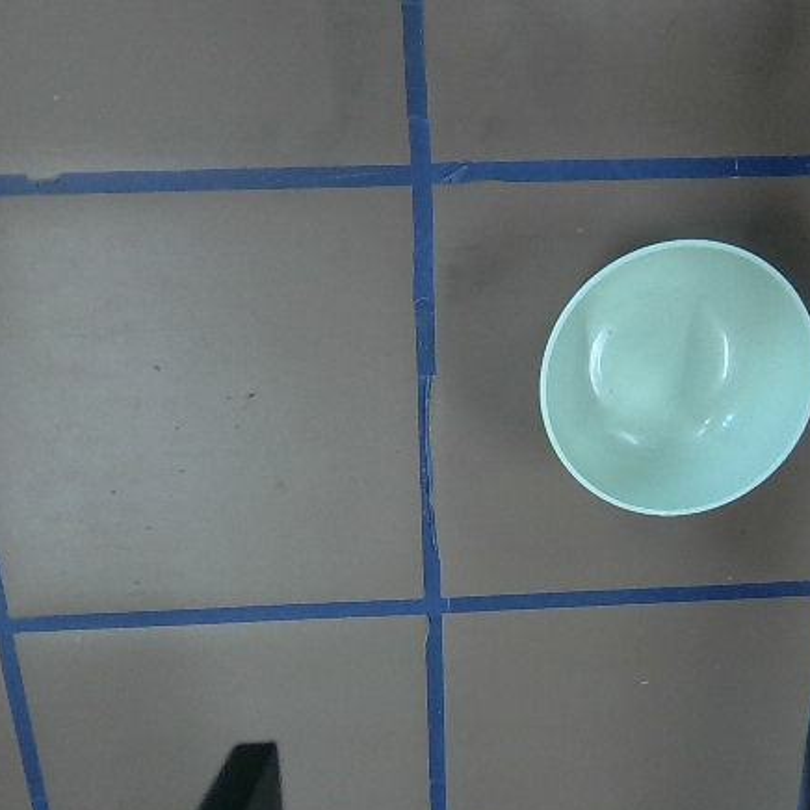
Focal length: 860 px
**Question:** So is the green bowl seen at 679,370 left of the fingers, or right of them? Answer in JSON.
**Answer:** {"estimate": "right"}

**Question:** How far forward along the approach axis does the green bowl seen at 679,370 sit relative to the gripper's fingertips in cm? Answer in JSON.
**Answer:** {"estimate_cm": 31.3}

